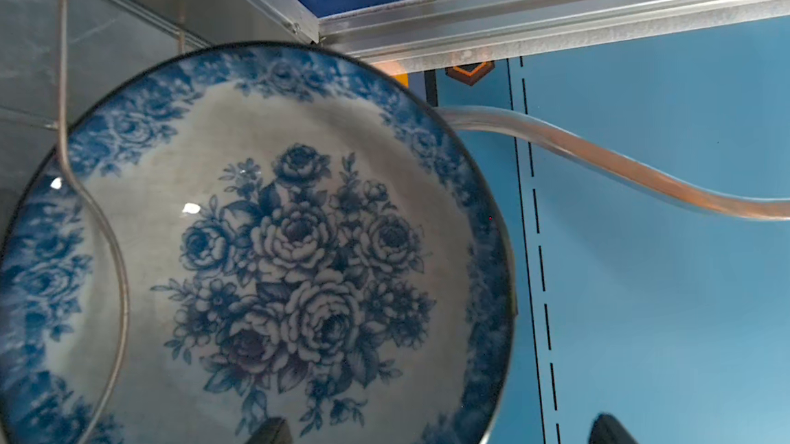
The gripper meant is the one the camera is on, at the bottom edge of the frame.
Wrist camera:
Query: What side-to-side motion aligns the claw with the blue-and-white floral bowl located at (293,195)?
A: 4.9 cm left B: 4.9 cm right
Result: A
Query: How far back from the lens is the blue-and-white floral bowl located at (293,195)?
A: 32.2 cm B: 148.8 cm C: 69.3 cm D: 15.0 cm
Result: D
